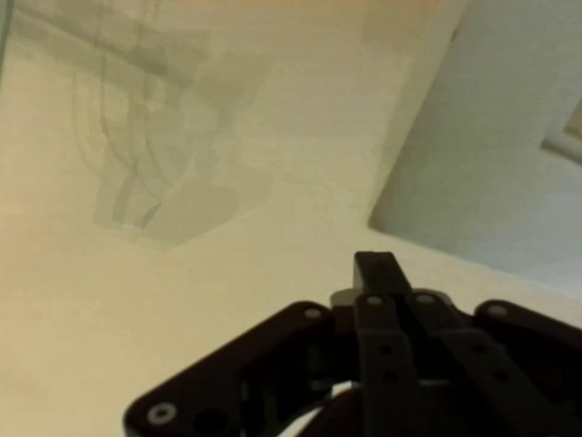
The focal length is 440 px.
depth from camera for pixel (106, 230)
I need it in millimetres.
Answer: Depth: 502 millimetres.
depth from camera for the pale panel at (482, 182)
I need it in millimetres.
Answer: Depth: 387 millimetres.
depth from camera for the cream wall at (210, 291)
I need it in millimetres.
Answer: Depth: 482 millimetres.
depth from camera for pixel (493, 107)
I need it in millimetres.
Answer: Depth: 373 millimetres.
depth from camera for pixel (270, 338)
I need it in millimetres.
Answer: Depth: 107 millimetres.
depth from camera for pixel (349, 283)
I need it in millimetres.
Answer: Depth: 439 millimetres.
